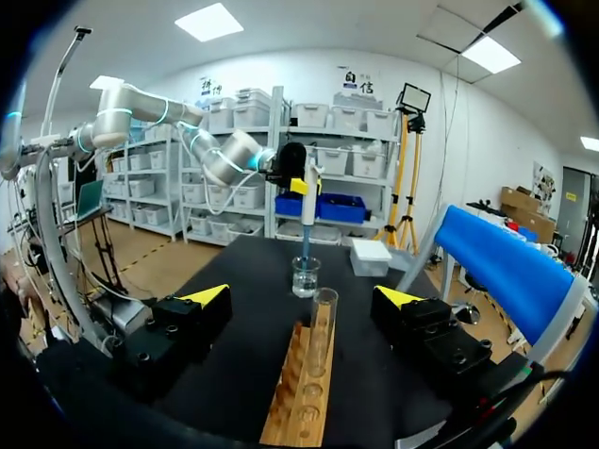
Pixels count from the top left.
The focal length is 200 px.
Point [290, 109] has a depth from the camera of 2.01 m.
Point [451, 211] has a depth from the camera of 0.26 m.
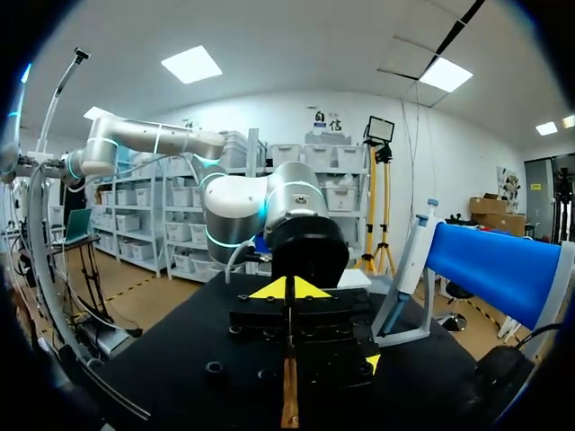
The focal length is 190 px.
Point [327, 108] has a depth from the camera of 2.28 m.
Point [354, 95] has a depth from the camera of 2.24 m.
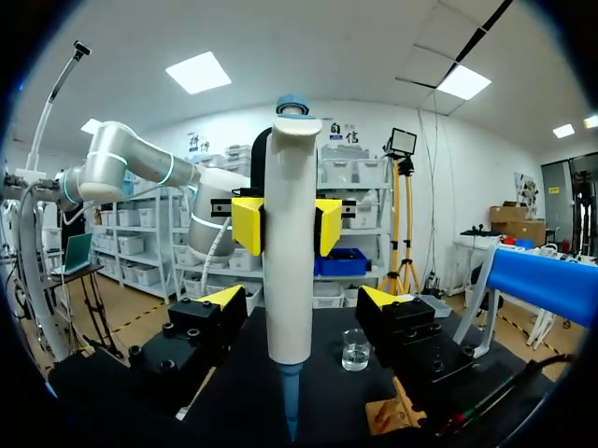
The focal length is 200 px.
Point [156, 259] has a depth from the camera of 2.00 m.
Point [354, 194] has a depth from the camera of 2.08 m.
